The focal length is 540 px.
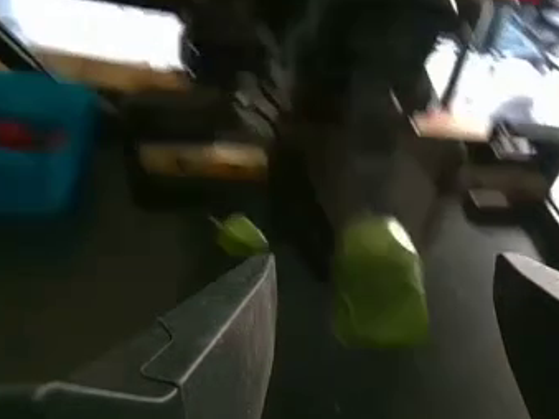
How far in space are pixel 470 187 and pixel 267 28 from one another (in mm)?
161

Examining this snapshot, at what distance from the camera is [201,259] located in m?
0.439

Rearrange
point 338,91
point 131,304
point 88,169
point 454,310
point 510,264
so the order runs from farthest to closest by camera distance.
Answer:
point 88,169
point 454,310
point 131,304
point 338,91
point 510,264

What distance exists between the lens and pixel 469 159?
0.216 metres

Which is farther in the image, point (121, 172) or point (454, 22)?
point (121, 172)

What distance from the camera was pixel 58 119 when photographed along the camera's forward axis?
0.510 metres

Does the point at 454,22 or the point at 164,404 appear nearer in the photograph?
the point at 164,404

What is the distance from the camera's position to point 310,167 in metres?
0.189

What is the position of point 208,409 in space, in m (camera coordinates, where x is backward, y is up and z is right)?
(-0.068, -0.025, -0.008)

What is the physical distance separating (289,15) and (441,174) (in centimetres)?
14.9

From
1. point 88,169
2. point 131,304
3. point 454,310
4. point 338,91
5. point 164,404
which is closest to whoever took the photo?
point 164,404

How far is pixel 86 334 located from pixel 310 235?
23.0 cm

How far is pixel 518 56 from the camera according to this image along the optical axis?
10.855 ft

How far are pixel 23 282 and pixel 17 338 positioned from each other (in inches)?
1.96

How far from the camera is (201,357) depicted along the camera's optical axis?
6.7cm

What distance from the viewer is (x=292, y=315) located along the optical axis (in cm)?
40.5

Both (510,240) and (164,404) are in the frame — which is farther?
(510,240)

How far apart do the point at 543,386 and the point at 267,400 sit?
284 millimetres

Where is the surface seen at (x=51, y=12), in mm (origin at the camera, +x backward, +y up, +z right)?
(-857, 306, -348)

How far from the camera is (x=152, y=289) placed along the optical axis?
1.337 feet

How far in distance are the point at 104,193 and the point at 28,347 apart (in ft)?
0.544

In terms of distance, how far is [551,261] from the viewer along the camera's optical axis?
1.659 feet

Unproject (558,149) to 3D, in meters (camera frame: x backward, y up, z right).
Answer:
(-0.224, 0.027, 0.124)
